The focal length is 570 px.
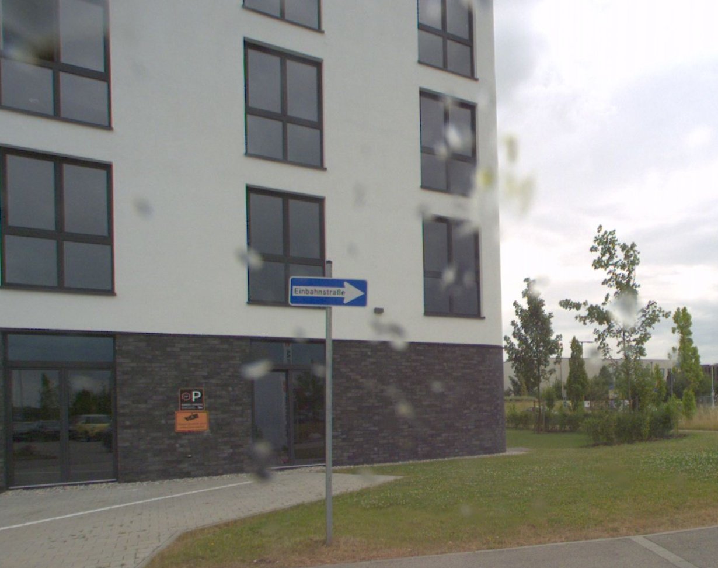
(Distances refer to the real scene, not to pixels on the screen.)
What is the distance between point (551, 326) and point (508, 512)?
18.1 metres

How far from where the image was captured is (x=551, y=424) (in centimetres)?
2422

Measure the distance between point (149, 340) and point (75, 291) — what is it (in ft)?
4.88

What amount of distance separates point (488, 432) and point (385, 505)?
7.03 meters

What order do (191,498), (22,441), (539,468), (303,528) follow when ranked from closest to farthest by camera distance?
1. (303,528)
2. (191,498)
3. (539,468)
4. (22,441)

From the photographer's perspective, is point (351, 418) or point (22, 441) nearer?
point (22, 441)

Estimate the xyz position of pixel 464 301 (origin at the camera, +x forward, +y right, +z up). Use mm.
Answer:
(15264, 2892, -406)

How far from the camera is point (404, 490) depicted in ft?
29.0

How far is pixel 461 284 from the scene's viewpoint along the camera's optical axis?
1540 cm

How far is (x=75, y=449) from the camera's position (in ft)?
39.5

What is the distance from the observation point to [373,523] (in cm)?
671

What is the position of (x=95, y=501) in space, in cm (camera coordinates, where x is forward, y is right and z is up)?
(969, -403, -342)

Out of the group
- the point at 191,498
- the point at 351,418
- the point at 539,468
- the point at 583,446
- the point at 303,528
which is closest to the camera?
the point at 303,528

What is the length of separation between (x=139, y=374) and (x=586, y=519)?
9354mm

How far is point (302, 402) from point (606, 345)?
998cm

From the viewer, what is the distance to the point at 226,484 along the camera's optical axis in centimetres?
1103

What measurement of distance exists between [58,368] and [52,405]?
70 centimetres

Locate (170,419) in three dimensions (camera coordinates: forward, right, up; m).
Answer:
(12.31, -3.65, -2.74)

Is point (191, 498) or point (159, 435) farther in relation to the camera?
point (159, 435)

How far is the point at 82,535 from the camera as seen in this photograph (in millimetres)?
7101

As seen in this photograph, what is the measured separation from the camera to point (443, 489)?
854 cm

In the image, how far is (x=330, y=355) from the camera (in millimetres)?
13517

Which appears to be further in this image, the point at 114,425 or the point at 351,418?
the point at 351,418
